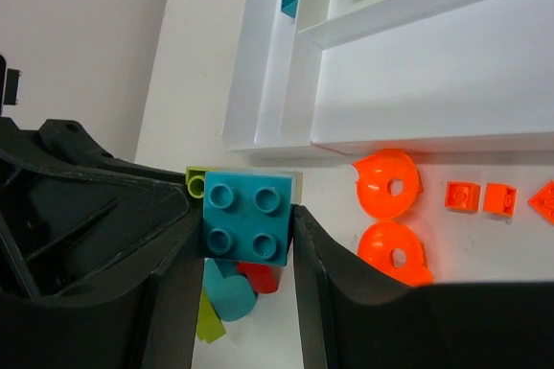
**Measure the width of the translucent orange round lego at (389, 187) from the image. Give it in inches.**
2 inches.

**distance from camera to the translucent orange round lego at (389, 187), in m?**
0.25 metres.

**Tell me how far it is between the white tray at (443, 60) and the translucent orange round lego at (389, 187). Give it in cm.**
9 centimetres.

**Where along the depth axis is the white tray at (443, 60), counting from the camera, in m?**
0.25 metres.

